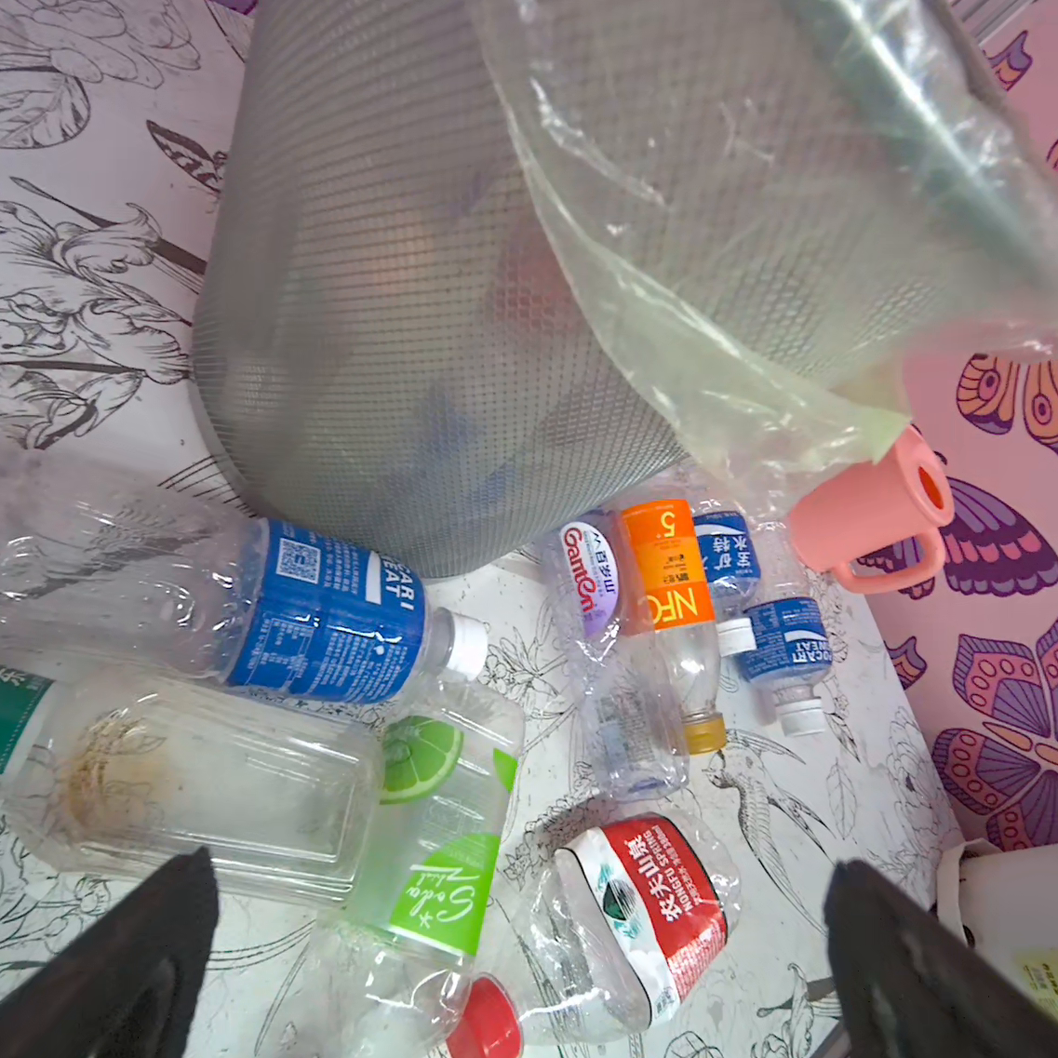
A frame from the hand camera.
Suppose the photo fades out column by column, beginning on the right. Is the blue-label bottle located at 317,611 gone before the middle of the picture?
No
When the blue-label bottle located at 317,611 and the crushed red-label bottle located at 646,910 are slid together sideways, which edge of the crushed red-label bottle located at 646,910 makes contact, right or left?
Left
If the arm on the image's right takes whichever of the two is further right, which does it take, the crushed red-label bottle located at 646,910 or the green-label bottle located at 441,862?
The crushed red-label bottle
